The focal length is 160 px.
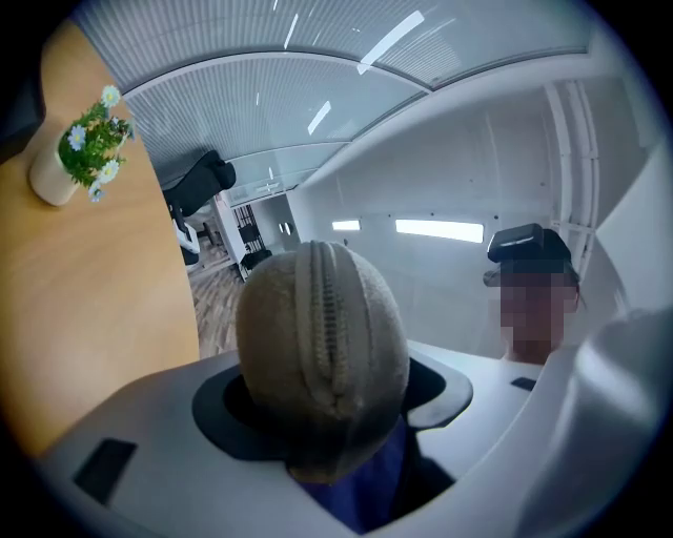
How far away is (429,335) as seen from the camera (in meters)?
3.47

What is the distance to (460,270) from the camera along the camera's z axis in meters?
2.25

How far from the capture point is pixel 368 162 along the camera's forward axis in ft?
9.40

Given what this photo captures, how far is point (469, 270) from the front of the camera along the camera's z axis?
2087 mm

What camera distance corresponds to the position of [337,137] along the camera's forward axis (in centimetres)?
142.6

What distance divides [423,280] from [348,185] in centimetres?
282.1

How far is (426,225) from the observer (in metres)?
1.74

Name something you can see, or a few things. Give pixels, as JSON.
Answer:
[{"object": "case", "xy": [321, 337]}]

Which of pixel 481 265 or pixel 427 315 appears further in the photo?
pixel 427 315

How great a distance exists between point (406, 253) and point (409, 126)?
2399mm

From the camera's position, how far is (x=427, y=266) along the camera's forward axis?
2.84m

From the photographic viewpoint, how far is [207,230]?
1.28 metres

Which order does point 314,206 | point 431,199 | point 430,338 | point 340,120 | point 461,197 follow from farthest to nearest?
point 314,206 → point 430,338 → point 431,199 → point 461,197 → point 340,120

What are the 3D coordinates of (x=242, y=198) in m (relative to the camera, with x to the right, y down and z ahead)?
(-2.065, -1.536, 3.109)

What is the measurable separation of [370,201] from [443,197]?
1.66 meters

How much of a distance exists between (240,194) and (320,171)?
166.9 centimetres

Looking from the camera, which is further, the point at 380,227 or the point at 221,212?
the point at 380,227

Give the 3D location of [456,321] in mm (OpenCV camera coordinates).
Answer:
(2428, 1088, 2618)
